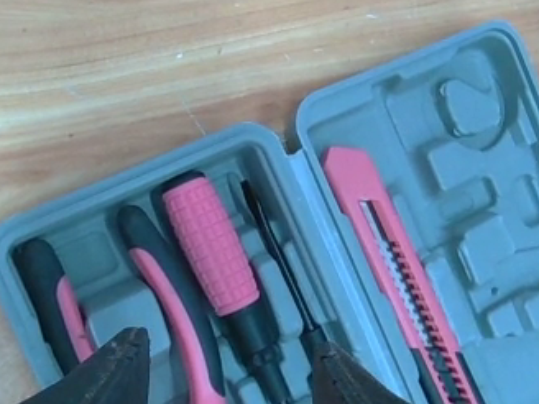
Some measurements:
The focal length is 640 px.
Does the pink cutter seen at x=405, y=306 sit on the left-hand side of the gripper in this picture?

no

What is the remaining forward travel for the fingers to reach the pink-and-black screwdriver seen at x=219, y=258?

It's 8.1 cm.

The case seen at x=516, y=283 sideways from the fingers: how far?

It's 13.1 cm to the right.

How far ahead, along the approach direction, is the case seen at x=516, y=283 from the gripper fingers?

Roughly 10.9 cm.

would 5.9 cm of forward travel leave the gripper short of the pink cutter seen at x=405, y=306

yes

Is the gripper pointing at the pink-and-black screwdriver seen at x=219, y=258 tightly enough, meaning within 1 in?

no

